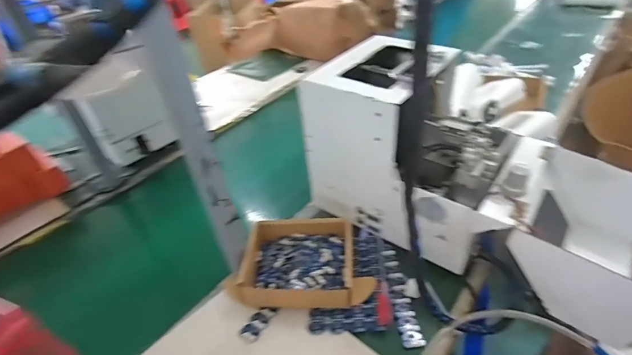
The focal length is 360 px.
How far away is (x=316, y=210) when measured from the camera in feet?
2.319

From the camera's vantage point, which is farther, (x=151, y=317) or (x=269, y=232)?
(x=151, y=317)

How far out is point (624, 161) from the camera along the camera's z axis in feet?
3.236

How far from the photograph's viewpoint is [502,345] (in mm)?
1110

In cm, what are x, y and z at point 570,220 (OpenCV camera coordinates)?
(41.7, 7.0, 57.2)

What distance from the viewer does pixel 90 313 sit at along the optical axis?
3.360 feet

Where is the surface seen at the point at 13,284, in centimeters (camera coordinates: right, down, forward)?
(-70.7, 25.1, 86.6)

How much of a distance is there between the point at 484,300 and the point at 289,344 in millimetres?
530

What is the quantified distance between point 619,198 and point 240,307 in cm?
60.8

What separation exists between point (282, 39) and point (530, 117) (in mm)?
900

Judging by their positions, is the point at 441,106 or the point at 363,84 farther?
the point at 441,106

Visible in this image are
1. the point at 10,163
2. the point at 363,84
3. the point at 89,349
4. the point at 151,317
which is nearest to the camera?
the point at 363,84

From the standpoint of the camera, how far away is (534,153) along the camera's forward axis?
1.777 ft

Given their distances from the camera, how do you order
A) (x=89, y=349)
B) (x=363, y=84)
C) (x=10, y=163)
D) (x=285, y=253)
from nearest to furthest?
1. (x=363, y=84)
2. (x=285, y=253)
3. (x=10, y=163)
4. (x=89, y=349)

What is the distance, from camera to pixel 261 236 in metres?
0.628

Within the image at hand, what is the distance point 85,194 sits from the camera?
847 millimetres

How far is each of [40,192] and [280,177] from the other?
2.158 feet

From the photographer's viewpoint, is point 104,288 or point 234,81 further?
point 234,81

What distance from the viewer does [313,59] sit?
1.322 m

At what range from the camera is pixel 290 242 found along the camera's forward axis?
1.997ft

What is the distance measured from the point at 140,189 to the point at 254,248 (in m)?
0.470

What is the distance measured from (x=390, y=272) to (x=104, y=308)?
3.015 feet

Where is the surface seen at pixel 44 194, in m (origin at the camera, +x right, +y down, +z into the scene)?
(-0.632, 0.041, 0.863)
